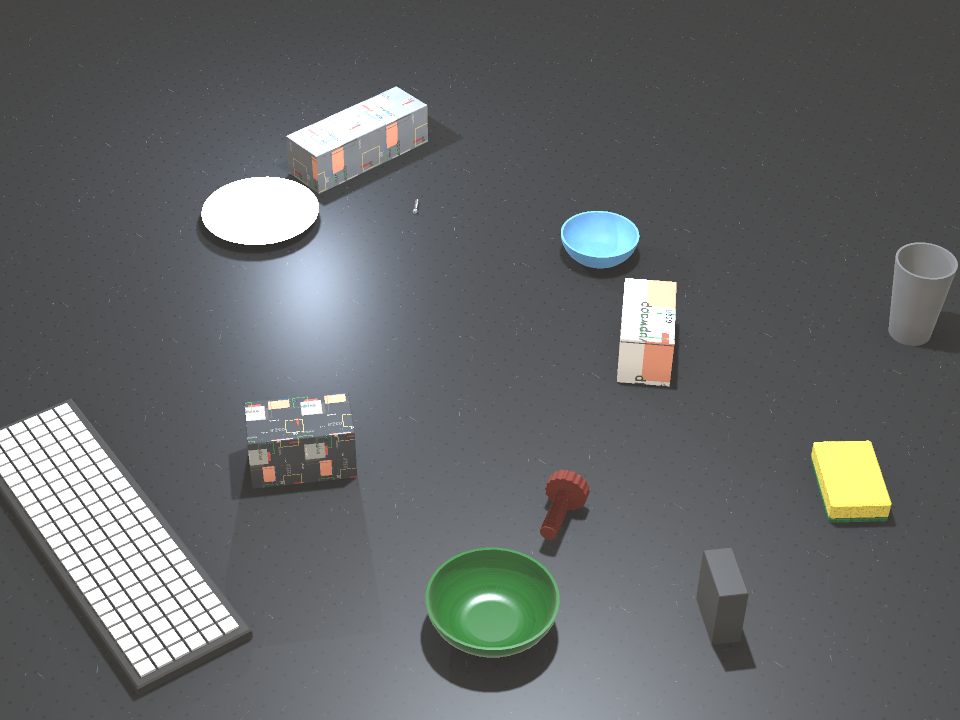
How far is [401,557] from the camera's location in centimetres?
175.2

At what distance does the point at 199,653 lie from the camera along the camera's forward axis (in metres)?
1.632

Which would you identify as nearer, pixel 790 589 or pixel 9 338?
pixel 790 589

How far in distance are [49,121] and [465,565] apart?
109.9cm

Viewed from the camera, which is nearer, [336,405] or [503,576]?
[503,576]

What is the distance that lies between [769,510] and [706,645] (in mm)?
214

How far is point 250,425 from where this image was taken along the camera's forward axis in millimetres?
1805

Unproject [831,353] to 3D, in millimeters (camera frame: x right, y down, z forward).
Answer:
(440, -8, 2018)

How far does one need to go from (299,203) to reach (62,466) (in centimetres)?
57.3

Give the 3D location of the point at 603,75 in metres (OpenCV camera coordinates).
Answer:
(0.193, -0.444, 2.521)

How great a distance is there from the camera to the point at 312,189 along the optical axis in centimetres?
227.6

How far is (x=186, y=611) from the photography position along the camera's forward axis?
5.478 ft

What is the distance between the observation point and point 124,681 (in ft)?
5.322

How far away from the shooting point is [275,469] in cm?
181.4

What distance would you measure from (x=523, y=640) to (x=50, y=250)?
91.2 centimetres

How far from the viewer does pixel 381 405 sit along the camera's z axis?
1.937 metres

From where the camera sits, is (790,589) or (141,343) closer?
(790,589)
